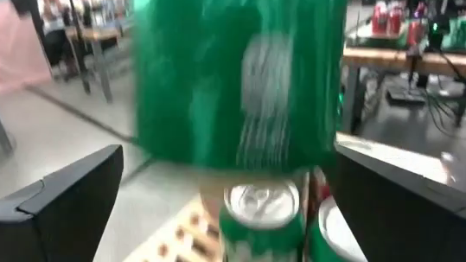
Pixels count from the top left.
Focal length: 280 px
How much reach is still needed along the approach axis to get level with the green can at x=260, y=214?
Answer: The green can at x=260, y=214: 2.1 in.
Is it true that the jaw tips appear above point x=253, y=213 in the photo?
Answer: Yes.
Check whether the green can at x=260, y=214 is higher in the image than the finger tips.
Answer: No.
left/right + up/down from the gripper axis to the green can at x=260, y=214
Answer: Go 1.2 in right and 2.9 in down.
